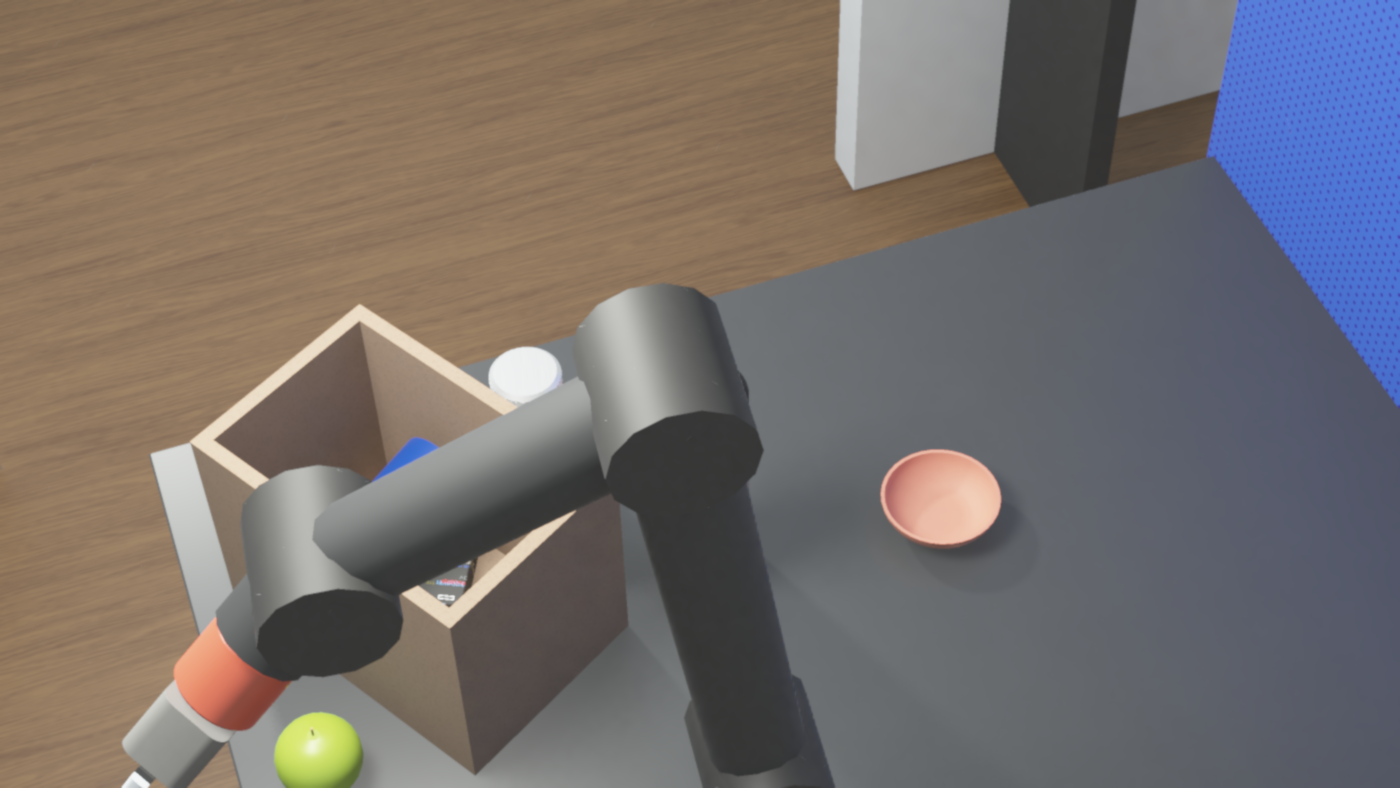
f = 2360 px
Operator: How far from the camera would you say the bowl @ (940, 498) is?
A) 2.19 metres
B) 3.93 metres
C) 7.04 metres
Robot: A
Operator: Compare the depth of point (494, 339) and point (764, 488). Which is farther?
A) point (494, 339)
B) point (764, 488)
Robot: A
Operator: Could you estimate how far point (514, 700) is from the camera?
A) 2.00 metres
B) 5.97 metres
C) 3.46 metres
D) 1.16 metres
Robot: A
